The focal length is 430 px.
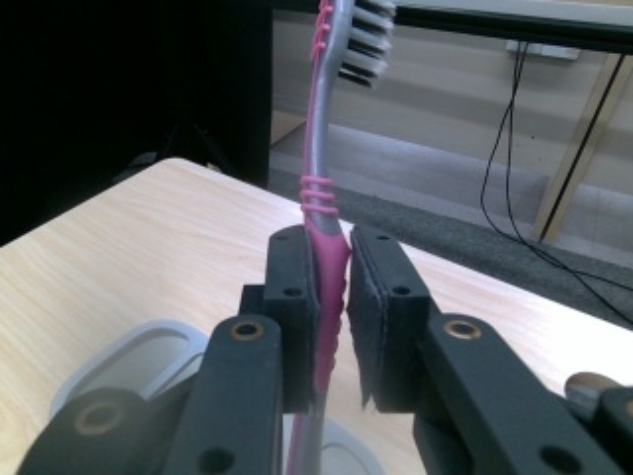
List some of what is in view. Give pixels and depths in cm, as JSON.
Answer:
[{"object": "pink toothbrush", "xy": [325, 212], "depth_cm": 10.1}]

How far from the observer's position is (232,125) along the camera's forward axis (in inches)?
54.90

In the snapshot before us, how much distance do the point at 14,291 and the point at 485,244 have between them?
1462 millimetres

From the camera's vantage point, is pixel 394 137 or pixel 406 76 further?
pixel 394 137

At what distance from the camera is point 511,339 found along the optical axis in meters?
0.366

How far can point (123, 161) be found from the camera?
4.095ft

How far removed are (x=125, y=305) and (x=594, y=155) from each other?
136.0 cm

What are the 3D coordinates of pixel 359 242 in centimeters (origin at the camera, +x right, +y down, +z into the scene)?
(1.0, 0.1, 9.9)

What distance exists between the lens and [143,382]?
0.222 m

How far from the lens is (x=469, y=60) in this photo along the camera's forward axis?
128.4 centimetres

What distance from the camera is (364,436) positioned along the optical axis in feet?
0.980

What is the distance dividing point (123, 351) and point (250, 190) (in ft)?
1.117

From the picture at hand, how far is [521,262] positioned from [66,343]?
145.5 cm

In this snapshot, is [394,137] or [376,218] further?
[376,218]

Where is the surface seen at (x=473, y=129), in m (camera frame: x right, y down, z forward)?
(0.502, -0.347, 1.408)

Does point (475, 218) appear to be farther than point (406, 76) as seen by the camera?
Yes

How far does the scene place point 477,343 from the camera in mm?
69

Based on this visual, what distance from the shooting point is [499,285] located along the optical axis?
0.417 metres
